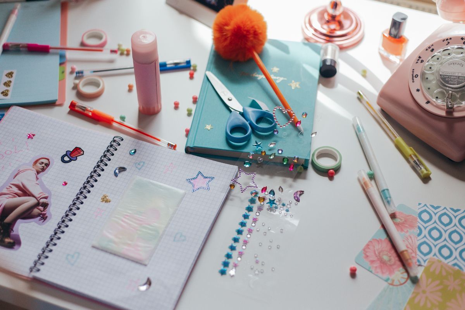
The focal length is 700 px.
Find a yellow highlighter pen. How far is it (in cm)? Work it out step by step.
Location: (396, 139)
Opposite edges: (357, 91), (428, 176)
Span in the image = √((428 - 357)² + (176 - 91)²) = 111 px
Physical span ≈ 12.7 cm
Depth = focal length × physical span / span in the image = 700 × 12.7 / 111 = 80.1 cm
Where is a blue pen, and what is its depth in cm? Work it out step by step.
Location: (162, 67)
Opposite edges: (76, 73), (190, 63)
Span in the image = √((190 - 76)² + (73 - 63)²) = 114 px
Physical span ≈ 14.4 cm
Depth = focal length × physical span / span in the image = 700 × 14.4 / 114 = 88.4 cm
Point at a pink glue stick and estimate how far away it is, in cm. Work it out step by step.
Location: (146, 71)
Opposite edges: (142, 30), (151, 114)
Span in the image = √((151 - 142)² + (114 - 30)²) = 84 px
Physical span ≈ 9.6 cm
Depth = focal length × physical span / span in the image = 700 × 9.6 / 84 = 80.0 cm
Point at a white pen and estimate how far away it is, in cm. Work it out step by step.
Location: (388, 225)
Opposite edges: (360, 170), (417, 280)
Span in the image = √((417 - 360)² + (280 - 170)²) = 124 px
Physical span ≈ 13.0 cm
Depth = focal length × physical span / span in the image = 700 × 13.0 / 124 = 73.4 cm
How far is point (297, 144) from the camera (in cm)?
79.9
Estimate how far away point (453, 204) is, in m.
0.77
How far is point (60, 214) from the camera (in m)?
0.74
